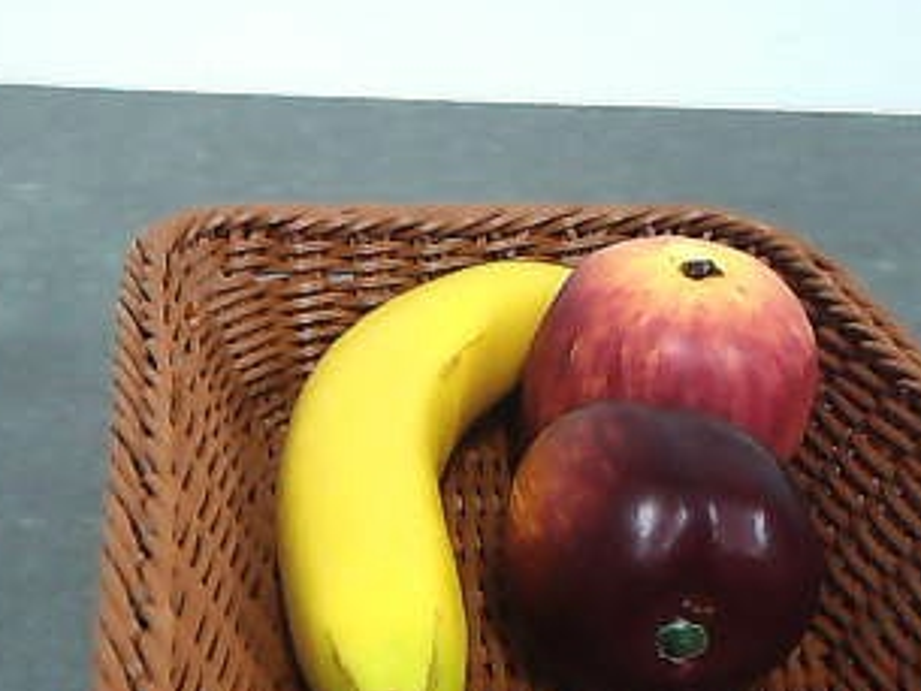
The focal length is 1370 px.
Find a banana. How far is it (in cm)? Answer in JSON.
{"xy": [381, 511], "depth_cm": 29.2}
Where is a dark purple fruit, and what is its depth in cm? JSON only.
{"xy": [659, 544], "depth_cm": 26.9}
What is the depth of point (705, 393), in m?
0.314
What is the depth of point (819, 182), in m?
0.623
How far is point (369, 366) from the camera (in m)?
0.337
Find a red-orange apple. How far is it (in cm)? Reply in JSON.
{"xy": [674, 333], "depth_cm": 31.7}
